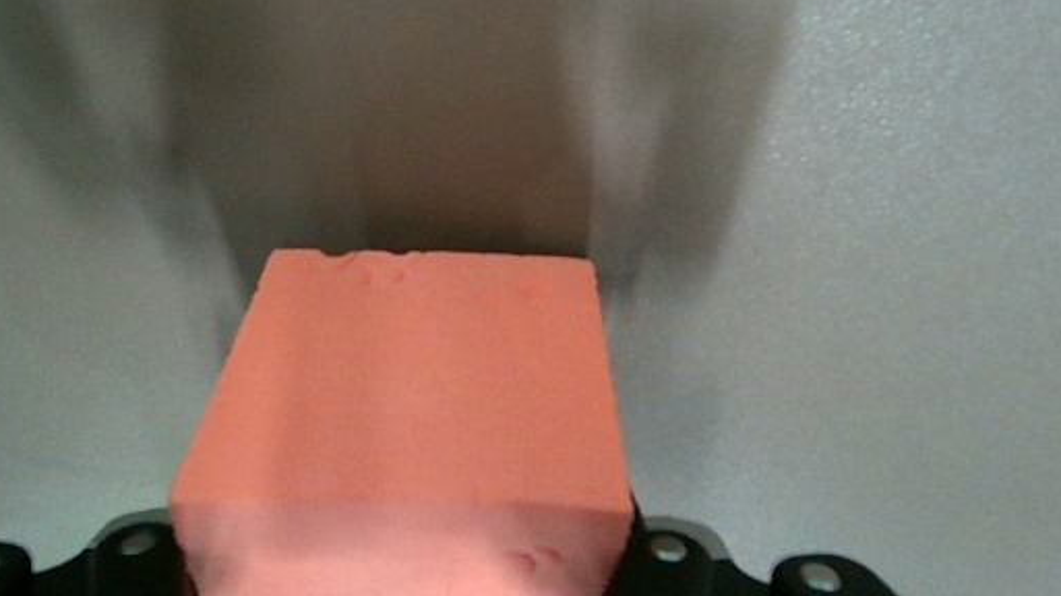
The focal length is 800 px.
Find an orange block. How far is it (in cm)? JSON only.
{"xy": [402, 493], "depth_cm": 10.2}
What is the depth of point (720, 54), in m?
0.128
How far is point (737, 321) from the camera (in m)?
0.155
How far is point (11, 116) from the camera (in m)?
0.163
